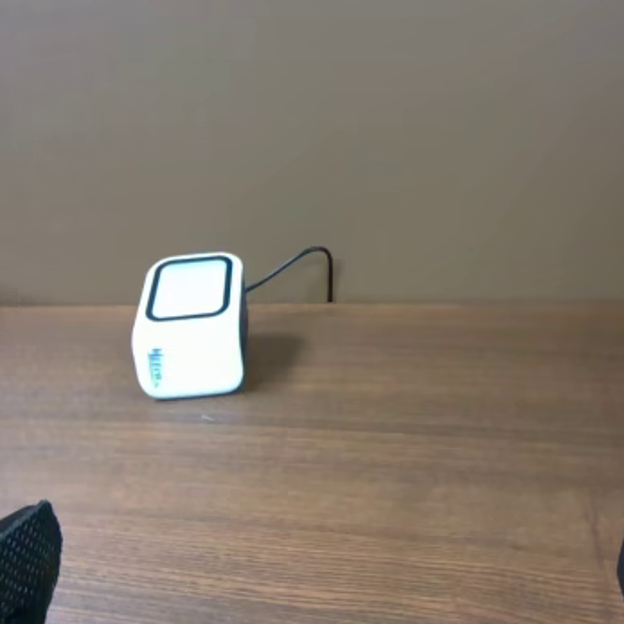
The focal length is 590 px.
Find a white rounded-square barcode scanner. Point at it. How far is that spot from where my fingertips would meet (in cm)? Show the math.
Where the fingertips would meet: at (338, 536), depth ≈ 9.5 cm
White rounded-square barcode scanner: at (191, 322), depth ≈ 48.4 cm
Ahead = object depth - fingertip depth = 48.4 - 9.5 = 38.9 cm
Right of the fingertips ≈ -12.2 cm
Down from the fingertips ≈ -3.4 cm
Distance = √(ahead² + right² + down²) = √(38.9² + (-12.2)² + (-3.4)²) = 40.9 cm
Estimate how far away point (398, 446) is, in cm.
41.3
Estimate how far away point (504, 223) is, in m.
0.582
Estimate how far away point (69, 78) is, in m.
0.590
